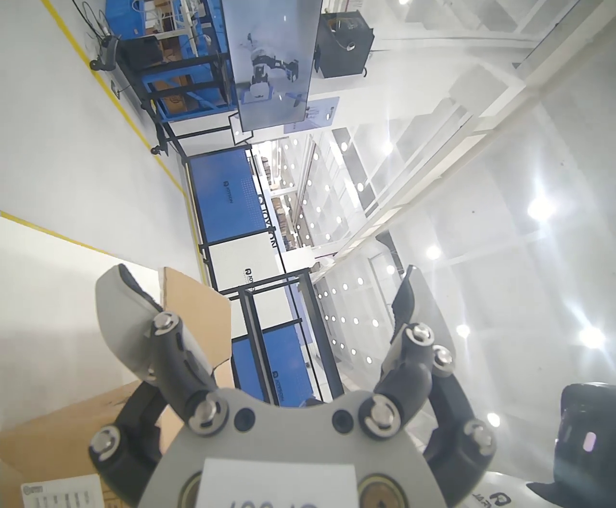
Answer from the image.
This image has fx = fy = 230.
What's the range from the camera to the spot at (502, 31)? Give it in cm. Approx. 300.6 centimeters.
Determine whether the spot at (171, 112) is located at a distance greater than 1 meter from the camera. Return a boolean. True
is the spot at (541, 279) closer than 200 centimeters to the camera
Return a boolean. False
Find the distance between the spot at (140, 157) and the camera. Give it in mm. Approx. 2138 millimeters.
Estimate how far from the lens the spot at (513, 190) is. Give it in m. Approx. 3.626 meters.
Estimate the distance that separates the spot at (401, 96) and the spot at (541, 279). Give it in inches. Approx. 144.5 inches.
